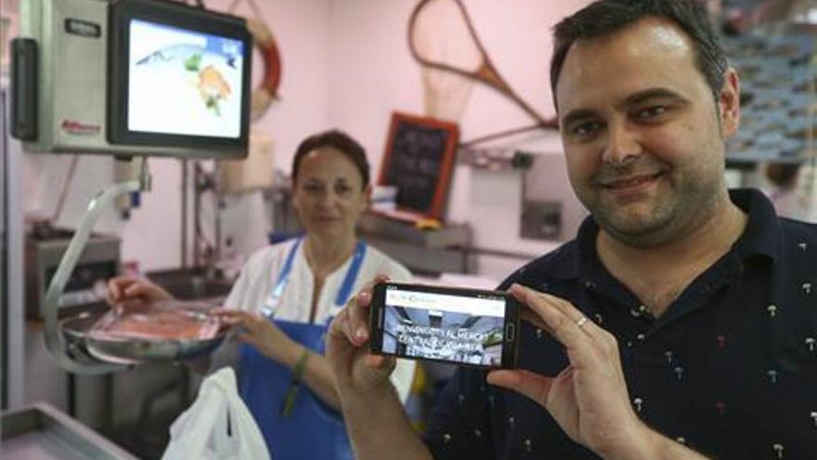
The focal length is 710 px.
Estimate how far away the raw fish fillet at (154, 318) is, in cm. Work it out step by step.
Opposite edges: (93, 325), (220, 327)
True size ≈ 28.3 cm
Size in pixels = √((220 - 93)² + (327 - 325)²) = 127 px
Depth = focal length × true size / size in pixels = 710 × 28.3 / 127 = 158.2 cm
